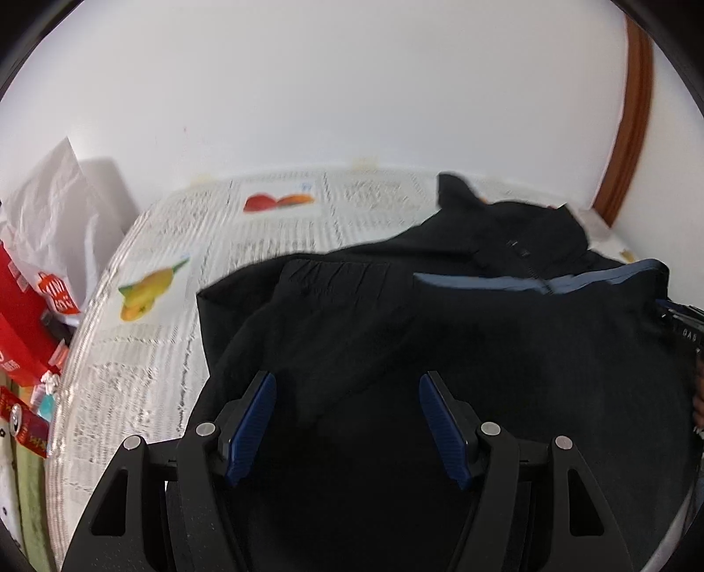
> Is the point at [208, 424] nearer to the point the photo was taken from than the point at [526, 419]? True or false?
true
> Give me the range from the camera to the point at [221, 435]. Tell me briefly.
The depth is 0.069m.
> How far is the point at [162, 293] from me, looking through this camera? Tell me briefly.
The point at [162, 293] sits about 0.189m away.
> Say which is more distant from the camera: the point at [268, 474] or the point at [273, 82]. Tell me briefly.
The point at [273, 82], I'd say.
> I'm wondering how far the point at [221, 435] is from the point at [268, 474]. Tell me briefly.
I'd say 0.053m.
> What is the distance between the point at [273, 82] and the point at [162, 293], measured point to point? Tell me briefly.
~0.280m
